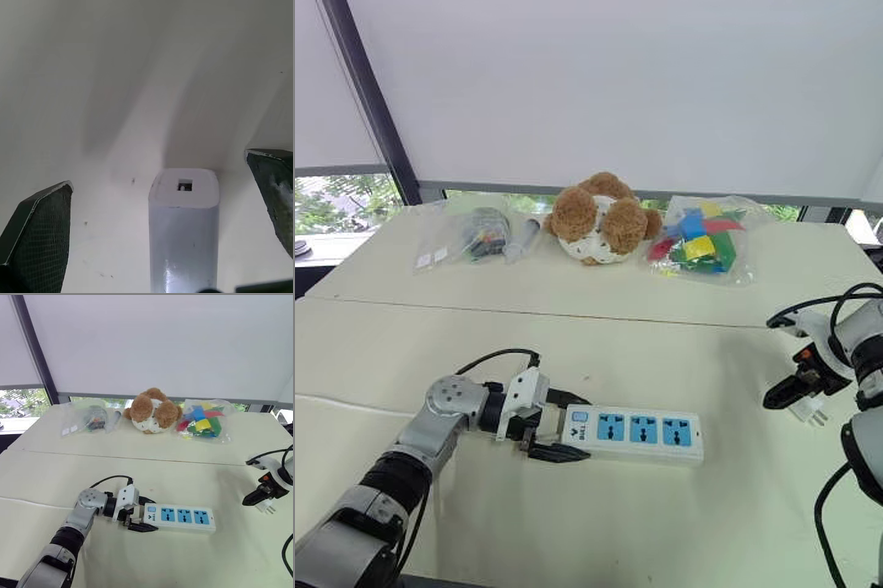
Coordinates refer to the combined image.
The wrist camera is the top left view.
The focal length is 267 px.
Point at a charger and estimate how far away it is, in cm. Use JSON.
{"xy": [185, 235], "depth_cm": 8.3}
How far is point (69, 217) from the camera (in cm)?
9.9
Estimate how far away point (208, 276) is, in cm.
8.5
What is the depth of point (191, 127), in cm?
10.7
